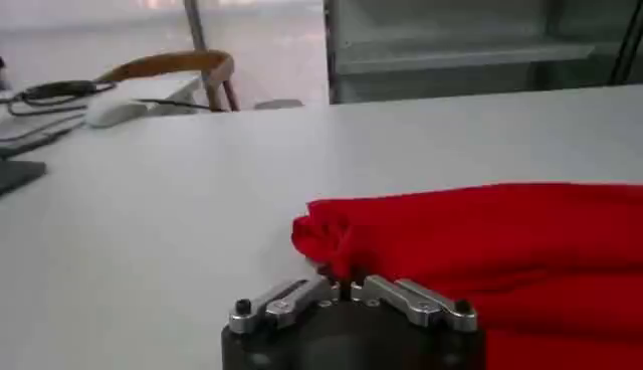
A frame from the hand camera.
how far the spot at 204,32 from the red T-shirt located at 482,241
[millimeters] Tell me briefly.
Close to 1843 mm.
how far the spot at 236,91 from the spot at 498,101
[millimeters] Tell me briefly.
Close to 1575 mm.
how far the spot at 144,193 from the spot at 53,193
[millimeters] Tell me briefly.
Close to 115 mm.
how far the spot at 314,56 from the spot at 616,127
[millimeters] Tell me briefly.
Close to 1491 mm.
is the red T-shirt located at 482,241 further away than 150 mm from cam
yes
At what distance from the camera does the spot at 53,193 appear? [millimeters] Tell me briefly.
It's about 376 mm away.
